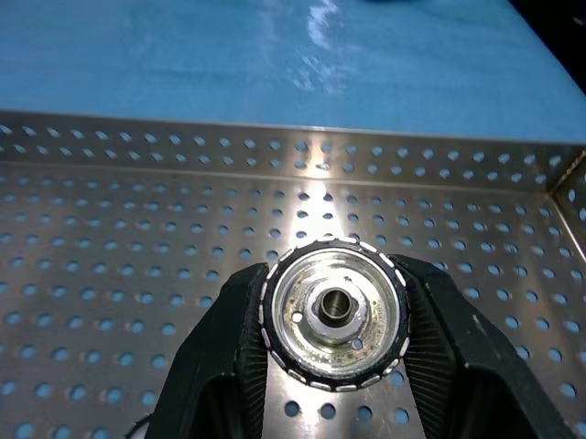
Operator: I'd like the distance from the camera to the point at 190,285. Give it in inches.
Robot: I'd say 8.1 inches.
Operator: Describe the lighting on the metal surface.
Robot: Bright glare near the center, dimmer elsewhere.
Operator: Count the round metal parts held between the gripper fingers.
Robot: There is one round metal part between the fingers.
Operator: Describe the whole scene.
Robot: Two black gripper fingers hold a round metal part with a dark, notched rim and a hole in its center. Below it is a perforated metal tray with raised edges. A blue surface lies beyond the tray.
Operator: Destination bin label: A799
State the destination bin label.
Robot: The destination bin label is A799.
Operator: How far off is the point at 43,309 from whoever took this picture in inches?
Robot: 7.8 inches or so.
Operator: Could you estimate how far the point at 331,314 is from the camera in inches?
Robot: Maybe 3.4 inches.
